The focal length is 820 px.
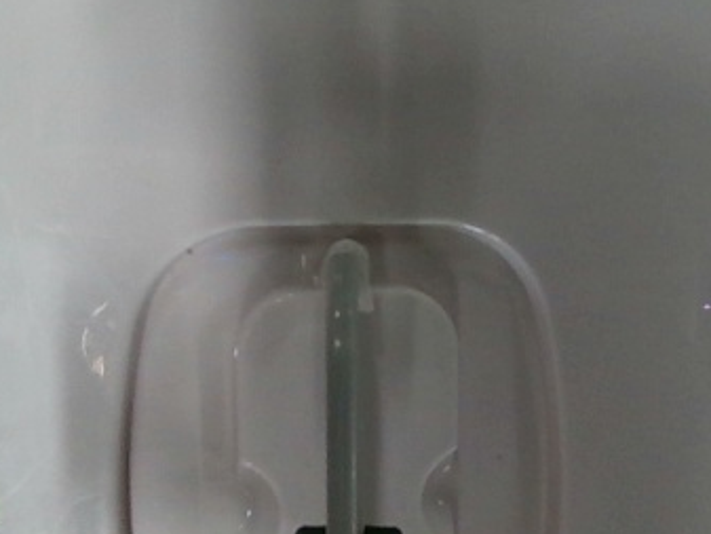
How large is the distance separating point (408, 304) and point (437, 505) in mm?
49

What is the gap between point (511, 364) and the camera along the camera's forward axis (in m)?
0.198

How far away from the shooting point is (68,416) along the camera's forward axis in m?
0.185

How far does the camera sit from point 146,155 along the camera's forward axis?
0.183 metres

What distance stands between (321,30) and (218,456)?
10.0 cm

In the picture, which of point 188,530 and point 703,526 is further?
point 703,526

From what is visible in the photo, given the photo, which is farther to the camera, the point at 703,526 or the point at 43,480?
the point at 703,526

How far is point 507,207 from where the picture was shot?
0.642ft

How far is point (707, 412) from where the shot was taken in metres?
0.206

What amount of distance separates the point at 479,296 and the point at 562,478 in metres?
0.051

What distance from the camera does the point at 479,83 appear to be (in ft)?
0.630

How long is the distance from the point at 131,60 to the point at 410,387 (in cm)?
9.7

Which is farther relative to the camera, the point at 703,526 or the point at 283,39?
the point at 703,526

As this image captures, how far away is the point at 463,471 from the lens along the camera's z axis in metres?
0.197

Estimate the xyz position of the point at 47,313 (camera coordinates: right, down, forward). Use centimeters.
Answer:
(-6.8, 1.0, 18.3)

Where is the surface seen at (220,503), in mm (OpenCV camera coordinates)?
(-31, 54, 188)

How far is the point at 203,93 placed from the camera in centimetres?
18.4

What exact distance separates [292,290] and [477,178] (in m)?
0.051

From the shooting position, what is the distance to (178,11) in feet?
0.596

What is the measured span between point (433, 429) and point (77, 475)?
0.082 metres

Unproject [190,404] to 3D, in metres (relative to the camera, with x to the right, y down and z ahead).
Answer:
(-0.037, 0.031, 0.187)
